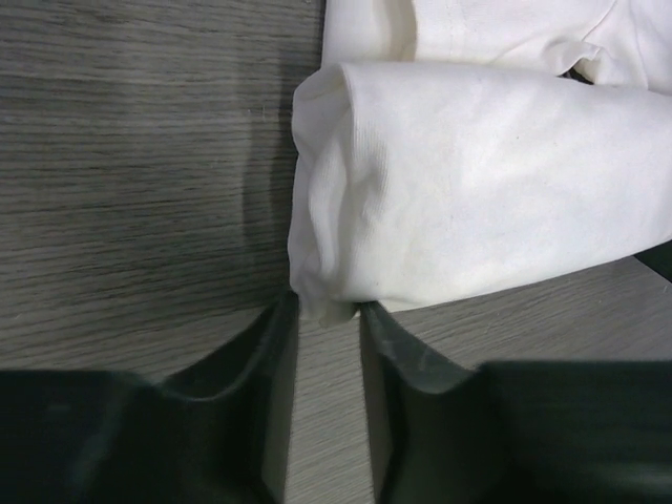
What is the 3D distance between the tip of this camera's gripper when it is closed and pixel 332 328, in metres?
0.023

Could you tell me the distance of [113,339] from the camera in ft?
0.408

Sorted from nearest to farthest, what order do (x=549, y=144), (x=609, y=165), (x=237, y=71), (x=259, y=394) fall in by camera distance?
(x=259, y=394), (x=237, y=71), (x=549, y=144), (x=609, y=165)

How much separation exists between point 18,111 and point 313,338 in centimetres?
11.7

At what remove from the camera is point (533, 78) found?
5.78 inches

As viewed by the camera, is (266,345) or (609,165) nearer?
(266,345)

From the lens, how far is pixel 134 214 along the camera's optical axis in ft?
0.384

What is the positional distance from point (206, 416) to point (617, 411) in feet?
0.129

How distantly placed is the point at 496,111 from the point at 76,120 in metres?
0.124

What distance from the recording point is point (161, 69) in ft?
0.360

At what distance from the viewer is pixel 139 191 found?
0.381 ft

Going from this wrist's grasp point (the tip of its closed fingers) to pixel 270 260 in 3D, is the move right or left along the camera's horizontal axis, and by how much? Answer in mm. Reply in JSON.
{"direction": "left", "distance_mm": 20}

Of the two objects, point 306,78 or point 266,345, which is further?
point 306,78

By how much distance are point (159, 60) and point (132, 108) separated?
0.58 inches

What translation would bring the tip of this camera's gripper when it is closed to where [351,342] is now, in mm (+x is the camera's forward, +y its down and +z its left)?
(27, 20, -9)

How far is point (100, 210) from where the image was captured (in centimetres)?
11.2

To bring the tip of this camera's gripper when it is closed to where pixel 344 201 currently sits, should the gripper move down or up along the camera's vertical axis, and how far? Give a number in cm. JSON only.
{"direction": "up", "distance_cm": 3.4}

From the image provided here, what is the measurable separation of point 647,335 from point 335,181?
0.381 metres

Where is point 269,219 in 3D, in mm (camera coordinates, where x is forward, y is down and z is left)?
(140, -12, 23)

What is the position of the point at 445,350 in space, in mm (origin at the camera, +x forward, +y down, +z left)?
(213, 50, -56)

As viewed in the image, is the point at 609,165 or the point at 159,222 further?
the point at 609,165

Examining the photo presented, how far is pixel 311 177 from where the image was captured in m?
0.124

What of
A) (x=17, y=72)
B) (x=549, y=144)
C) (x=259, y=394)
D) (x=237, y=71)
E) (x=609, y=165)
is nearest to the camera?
(x=259, y=394)

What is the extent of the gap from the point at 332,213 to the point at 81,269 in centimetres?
7.2

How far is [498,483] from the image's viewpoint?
3.5 cm

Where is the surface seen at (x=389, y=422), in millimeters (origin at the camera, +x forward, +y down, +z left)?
(71, 29, -9)

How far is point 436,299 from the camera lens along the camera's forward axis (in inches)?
5.77
